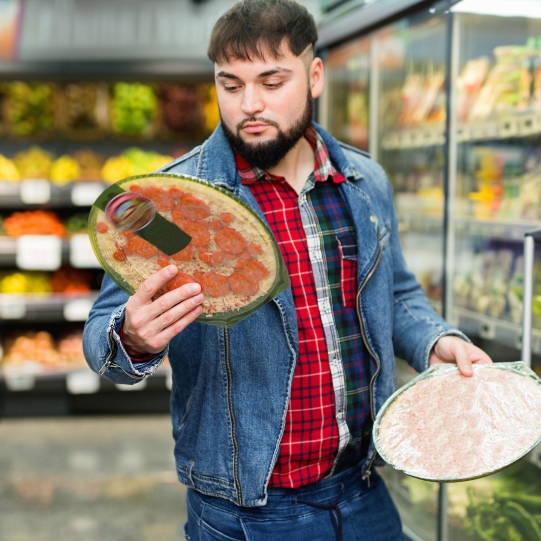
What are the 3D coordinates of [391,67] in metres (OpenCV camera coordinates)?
(0.55, -0.92, 3.37)

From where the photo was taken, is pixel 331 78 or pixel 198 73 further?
pixel 198 73

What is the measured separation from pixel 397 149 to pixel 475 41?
2.19 ft

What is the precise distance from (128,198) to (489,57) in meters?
2.07

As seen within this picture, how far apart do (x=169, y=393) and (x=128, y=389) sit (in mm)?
316

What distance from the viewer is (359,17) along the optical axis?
10.2 ft

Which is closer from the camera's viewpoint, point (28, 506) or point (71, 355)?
point (28, 506)

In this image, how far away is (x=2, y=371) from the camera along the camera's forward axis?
522cm

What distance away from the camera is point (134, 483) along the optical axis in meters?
4.10

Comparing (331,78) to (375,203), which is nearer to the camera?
(375,203)

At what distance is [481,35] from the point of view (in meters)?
2.85

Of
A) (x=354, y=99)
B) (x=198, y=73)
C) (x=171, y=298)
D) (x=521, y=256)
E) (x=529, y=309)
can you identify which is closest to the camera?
(x=171, y=298)

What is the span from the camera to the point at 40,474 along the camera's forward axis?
4.21m

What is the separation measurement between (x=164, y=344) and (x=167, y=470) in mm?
3179

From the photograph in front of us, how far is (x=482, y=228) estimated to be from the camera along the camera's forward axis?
266 cm

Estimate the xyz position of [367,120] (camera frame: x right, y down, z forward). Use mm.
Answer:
(464, -719, 3568)

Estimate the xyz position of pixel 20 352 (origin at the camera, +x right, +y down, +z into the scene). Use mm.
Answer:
(-1803, 589, 5374)

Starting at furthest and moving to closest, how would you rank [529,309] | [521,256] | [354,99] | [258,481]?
[354,99] > [521,256] > [529,309] > [258,481]

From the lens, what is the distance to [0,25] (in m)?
5.47

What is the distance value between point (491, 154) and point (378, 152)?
739 millimetres

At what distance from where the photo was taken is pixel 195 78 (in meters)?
5.47

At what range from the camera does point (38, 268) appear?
5.59 m

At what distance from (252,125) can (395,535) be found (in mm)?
996
